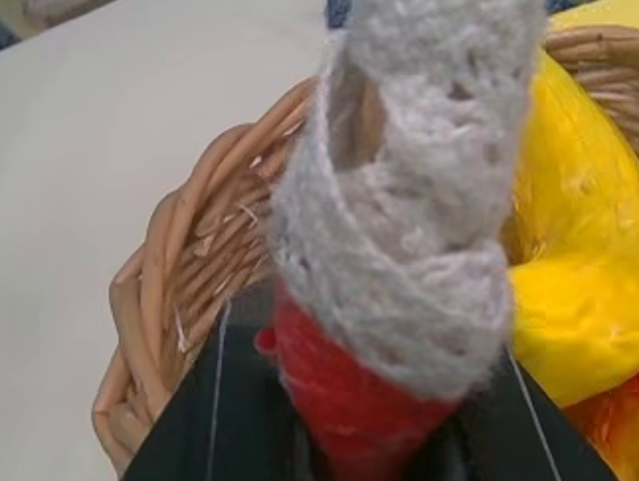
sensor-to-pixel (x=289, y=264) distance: 2.4in
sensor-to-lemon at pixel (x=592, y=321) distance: 5.5in
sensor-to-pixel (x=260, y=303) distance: 3.0in
